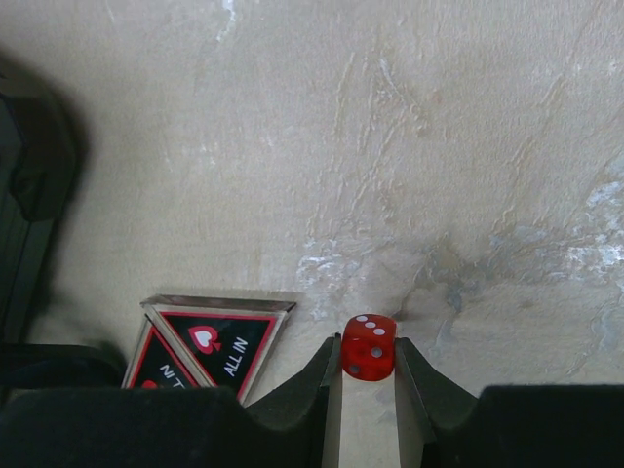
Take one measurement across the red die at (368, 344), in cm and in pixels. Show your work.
True span ~ 2.3 cm
Edge pixels: (366, 380), (370, 314)
Apparent span = sqrt((370 - 366)**2 + (380 - 314)**2) = 66 px
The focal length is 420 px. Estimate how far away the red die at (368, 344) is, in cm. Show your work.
Distance from the camera = focal length * true span / apparent span = 420 * 2.3 / 66 = 14.6 cm
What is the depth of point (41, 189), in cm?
16.3
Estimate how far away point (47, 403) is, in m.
0.033
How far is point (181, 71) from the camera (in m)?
0.160
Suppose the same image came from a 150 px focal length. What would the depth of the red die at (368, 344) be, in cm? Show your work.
Distance from the camera = focal length * true span / apparent span = 150 * 2.3 / 66 = 5.2 cm
